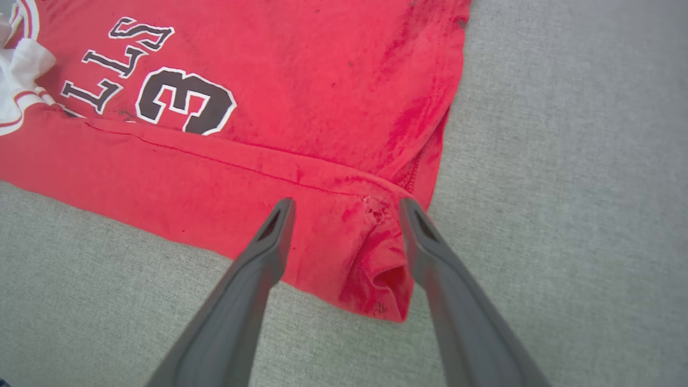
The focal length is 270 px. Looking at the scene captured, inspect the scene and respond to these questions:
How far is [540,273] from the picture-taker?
143mm

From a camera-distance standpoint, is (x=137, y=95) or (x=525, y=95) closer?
(x=525, y=95)

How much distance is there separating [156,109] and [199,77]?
0.127ft

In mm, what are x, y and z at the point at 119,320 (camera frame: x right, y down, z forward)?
(-143, 82, 162)

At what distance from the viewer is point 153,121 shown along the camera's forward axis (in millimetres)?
185

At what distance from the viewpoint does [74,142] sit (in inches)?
7.18

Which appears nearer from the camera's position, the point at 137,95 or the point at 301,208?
the point at 301,208

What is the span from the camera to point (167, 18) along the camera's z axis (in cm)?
21.4

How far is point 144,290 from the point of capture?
16.2 cm

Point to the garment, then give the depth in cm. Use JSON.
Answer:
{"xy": [322, 80], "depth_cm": 18.1}

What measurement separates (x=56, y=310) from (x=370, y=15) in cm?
30.4

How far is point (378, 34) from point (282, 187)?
0.13 meters

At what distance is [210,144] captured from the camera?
17.2 cm

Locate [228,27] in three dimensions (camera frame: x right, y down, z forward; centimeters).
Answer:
(-9.0, -12.9, 20.4)

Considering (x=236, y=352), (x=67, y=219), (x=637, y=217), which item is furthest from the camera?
(x=67, y=219)

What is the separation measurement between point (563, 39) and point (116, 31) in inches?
14.01

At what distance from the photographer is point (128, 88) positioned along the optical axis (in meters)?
0.19

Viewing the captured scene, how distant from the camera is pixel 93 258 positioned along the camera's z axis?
0.560ft
